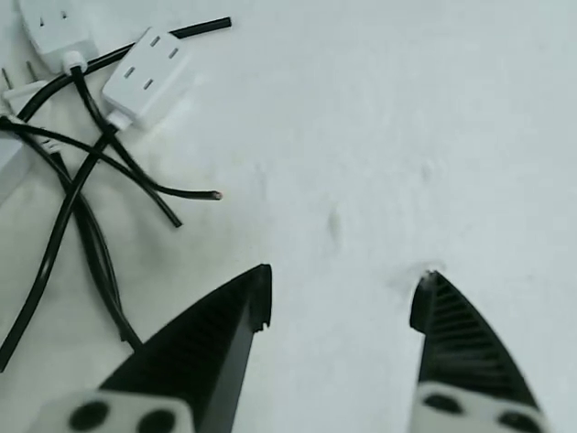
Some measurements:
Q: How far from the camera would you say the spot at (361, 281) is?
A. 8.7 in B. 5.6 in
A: A. 8.7 in
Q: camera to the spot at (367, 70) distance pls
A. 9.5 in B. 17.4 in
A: A. 9.5 in
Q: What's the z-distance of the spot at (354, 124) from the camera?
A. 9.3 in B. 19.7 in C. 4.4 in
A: A. 9.3 in
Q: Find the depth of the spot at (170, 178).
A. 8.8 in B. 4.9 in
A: A. 8.8 in
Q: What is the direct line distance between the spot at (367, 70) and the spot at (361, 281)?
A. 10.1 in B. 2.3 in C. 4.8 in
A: C. 4.8 in
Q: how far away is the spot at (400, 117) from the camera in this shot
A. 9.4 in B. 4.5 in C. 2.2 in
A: A. 9.4 in
